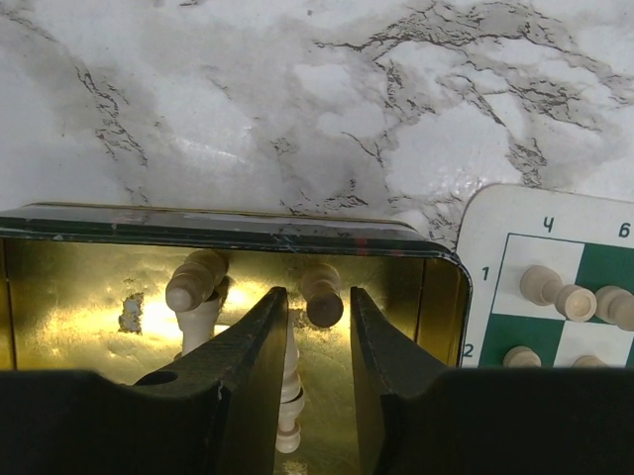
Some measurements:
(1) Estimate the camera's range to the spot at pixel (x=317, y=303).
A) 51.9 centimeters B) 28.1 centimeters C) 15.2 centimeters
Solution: C
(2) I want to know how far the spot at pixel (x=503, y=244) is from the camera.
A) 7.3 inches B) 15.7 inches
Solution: A
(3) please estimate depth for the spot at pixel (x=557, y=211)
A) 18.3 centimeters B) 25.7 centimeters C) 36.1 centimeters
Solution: A
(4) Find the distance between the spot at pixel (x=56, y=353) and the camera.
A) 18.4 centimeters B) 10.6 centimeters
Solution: A
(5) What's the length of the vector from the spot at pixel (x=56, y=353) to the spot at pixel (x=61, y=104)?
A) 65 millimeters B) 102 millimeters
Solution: B
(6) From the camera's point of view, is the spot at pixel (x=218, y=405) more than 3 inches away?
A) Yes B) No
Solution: B
